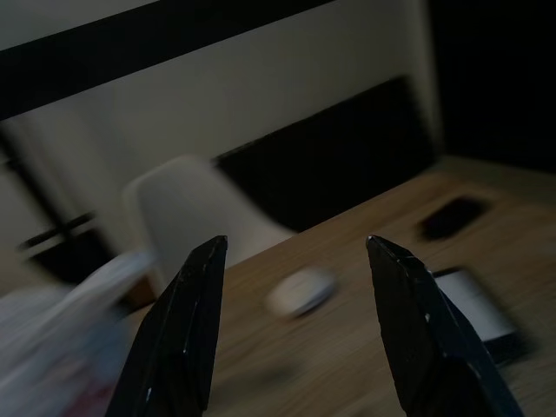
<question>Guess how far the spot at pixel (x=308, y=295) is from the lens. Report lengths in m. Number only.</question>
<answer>0.381</answer>
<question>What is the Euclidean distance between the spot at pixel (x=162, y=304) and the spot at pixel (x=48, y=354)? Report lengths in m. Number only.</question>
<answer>0.245</answer>
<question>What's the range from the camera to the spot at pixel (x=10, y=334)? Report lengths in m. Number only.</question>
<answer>0.230</answer>
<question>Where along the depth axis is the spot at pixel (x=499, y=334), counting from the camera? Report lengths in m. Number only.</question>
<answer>0.269</answer>
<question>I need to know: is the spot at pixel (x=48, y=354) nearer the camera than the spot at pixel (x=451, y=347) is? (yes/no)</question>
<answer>No.</answer>
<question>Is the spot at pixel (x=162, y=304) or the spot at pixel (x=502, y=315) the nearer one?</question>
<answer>spot at pixel (x=162, y=304)</answer>
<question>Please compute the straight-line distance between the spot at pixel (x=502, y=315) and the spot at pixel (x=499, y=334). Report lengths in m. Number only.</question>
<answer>0.026</answer>
